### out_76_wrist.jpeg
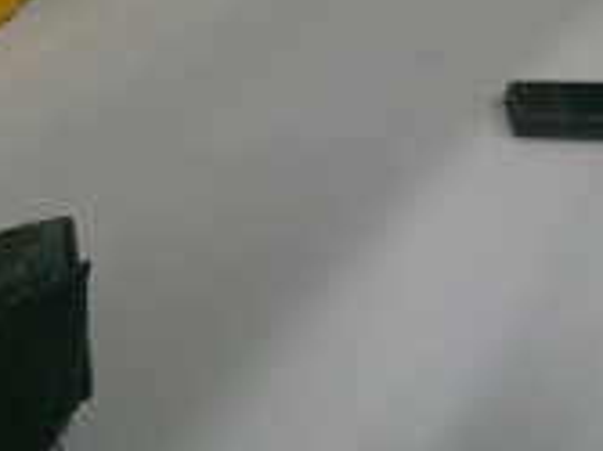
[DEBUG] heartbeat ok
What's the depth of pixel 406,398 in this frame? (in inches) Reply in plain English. The camera is separated from pixel 406,398 by 6.6 inches.
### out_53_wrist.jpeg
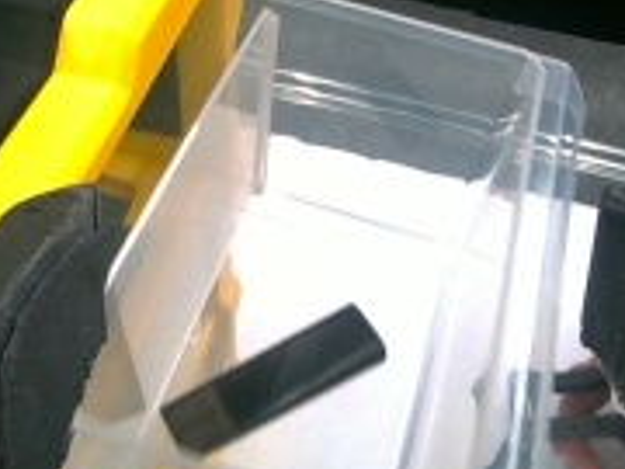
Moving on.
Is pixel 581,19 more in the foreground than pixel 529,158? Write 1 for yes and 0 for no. 0
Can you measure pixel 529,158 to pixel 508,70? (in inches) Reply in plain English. The segment joining pixel 529,158 and pixel 508,70 has a length of 1.2 inches.
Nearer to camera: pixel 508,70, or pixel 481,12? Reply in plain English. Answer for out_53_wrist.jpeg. Between pixel 508,70 and pixel 481,12, the one closer to the camera is pixel 508,70.
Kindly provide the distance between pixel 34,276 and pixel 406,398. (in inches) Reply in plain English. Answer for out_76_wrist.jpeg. The actual distance between pixel 34,276 and pixel 406,398 is close to 4.2 inches.
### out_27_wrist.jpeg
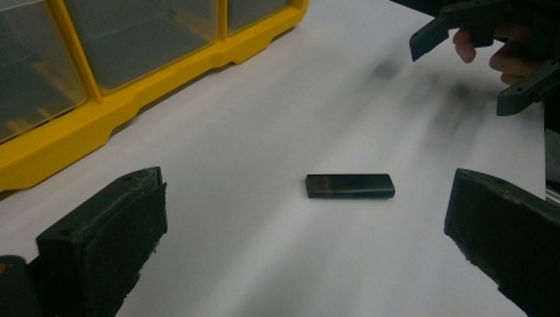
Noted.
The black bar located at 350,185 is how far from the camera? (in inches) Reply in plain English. From the lens, the black bar located at 350,185 is about 7.7 inches away.
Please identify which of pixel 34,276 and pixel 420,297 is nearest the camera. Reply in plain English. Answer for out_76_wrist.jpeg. Of pixel 34,276 and pixel 420,297, nearest the camera position is pixel 34,276.
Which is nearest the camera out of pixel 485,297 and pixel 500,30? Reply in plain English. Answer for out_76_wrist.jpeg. Depth-wise, of pixel 485,297 and pixel 500,30, the nearer is pixel 485,297.
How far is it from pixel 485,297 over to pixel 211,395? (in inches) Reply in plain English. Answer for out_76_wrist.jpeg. Taking depth into account, pixel 485,297 and pixel 211,395 are 2.6 inches apart.
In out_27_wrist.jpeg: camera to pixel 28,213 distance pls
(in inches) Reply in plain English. Looking through the camera, pixel 28,213 is about 6.3 inches away.
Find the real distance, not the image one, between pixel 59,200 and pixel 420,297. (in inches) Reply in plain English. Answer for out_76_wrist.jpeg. Measured point to point, pixel 59,200 and pixel 420,297 are 3.5 inches apart.
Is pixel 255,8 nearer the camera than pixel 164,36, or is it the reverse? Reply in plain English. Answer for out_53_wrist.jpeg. Between pixel 164,36 and pixel 255,8, the nearer to the camera turns out to be pixel 164,36.
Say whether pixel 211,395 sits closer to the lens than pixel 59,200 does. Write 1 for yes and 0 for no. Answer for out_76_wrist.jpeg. 1
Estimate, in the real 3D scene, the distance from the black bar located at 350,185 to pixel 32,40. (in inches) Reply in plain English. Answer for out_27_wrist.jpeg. The Euclidean distance from the black bar located at 350,185 to pixel 32,40 measures 7.7 inches.
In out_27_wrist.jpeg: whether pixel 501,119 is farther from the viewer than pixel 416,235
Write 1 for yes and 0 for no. 1
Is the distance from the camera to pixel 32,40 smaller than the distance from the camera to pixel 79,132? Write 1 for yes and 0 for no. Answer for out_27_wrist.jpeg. 1
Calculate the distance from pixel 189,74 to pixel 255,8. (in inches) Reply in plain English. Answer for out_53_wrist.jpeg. Taking depth into account, pixel 189,74 and pixel 255,8 are 1.0 inches apart.
